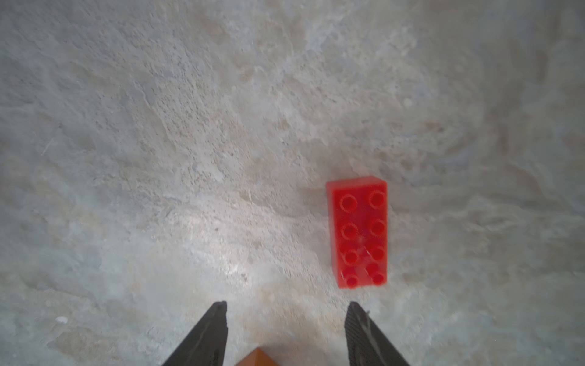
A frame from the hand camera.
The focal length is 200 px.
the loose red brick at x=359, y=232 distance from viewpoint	12.4 cm
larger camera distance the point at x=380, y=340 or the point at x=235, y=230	the point at x=235, y=230
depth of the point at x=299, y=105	12.7 cm
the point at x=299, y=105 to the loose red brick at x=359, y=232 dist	8.2 cm
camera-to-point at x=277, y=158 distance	13.5 cm
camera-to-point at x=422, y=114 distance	12.7 cm
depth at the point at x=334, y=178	13.7 cm
